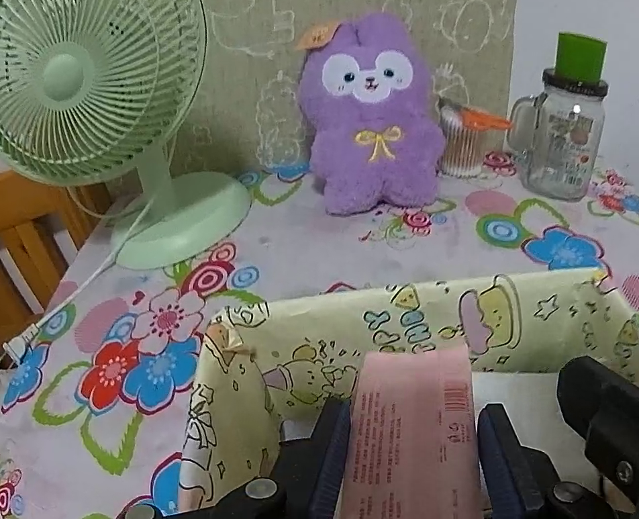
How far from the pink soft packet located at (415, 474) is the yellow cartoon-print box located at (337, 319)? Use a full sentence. The pink soft packet located at (415, 474) lies at a distance from the yellow cartoon-print box located at (337, 319) of about 3.5 in.
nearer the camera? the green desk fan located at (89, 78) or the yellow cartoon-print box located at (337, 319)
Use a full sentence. Of the green desk fan located at (89, 78) and the yellow cartoon-print box located at (337, 319), the lower depth value goes to the yellow cartoon-print box.
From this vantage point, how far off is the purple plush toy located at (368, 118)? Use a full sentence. The purple plush toy located at (368, 118) has a depth from the camera of 14.8 in.
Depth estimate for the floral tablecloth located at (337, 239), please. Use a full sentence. The camera is separated from the floral tablecloth located at (337, 239) by 15.2 in.
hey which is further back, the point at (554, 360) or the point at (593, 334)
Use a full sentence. Of the pair the point at (554, 360) and the point at (593, 334), the one farther out is the point at (554, 360).
